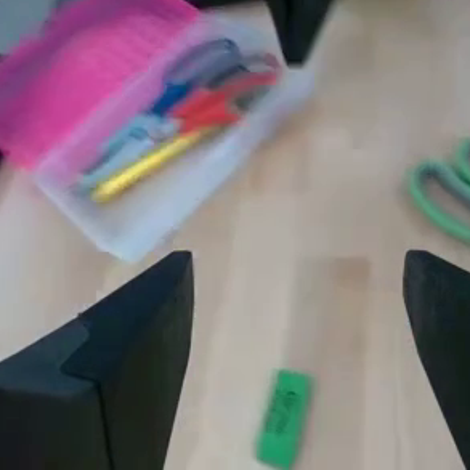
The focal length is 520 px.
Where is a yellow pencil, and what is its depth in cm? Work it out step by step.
Position in the image: (183, 141)
Edge pixels: (94, 198), (204, 129)
Size in the image = √((204 - 94)² + (198 - 129)²) = 130 px
Actual size ≈ 10.2 cm
Depth = focal length · actual size / size in the image = 520 · 10.2 / 130 = 40.8 cm
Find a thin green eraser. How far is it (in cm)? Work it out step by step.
Position in the image: (291, 392)
Edge pixels: (267, 414), (304, 424)
Size in the image = √((304 - 267)² + (424 - 414)²) = 38 px
Actual size ≈ 2.1 cm
Depth = focal length · actual size / size in the image = 520 · 2.1 / 38 = 28.7 cm
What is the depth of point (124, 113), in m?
0.439
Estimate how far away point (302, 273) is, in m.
0.333
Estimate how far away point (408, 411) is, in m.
0.269
